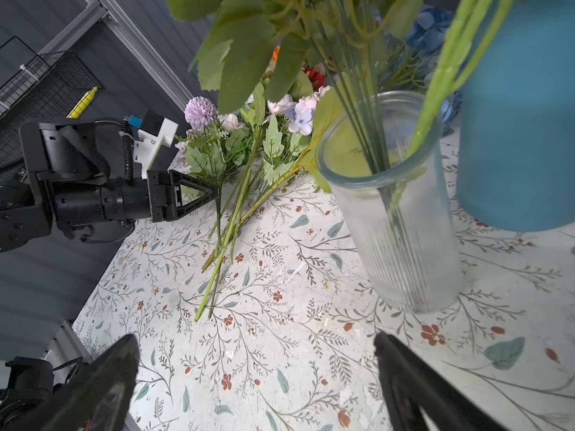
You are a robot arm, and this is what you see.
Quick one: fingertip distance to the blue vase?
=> 214 mm
